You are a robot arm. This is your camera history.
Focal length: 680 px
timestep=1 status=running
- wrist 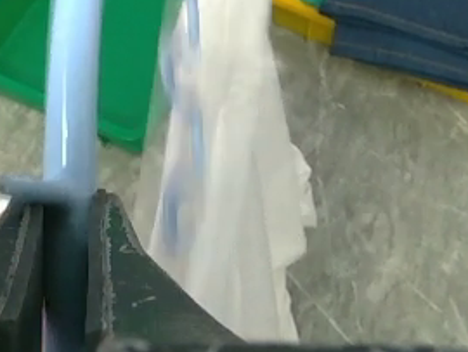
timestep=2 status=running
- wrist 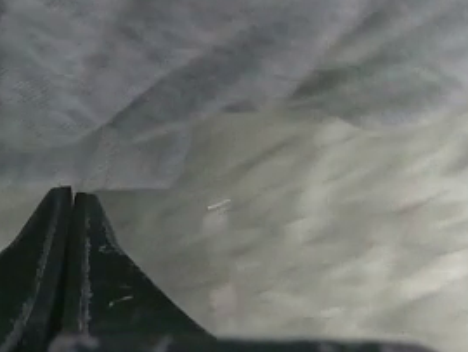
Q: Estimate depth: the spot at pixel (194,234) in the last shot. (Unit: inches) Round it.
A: Close to 7 in.
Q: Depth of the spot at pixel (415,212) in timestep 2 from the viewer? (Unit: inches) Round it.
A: Roughly 8 in from the viewpoint.
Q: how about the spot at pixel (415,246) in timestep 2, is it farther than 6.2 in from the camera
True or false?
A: True.
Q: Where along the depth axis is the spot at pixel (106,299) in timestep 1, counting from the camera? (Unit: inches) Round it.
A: I'd estimate 3 in.
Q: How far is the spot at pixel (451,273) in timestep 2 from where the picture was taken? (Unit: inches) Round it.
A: I'd say 9 in.
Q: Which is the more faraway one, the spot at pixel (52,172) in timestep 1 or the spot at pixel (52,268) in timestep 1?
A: That's the spot at pixel (52,172) in timestep 1.
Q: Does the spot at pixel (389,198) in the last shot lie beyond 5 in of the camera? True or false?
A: True.
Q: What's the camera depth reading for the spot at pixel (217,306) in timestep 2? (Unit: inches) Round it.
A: Around 8 in.
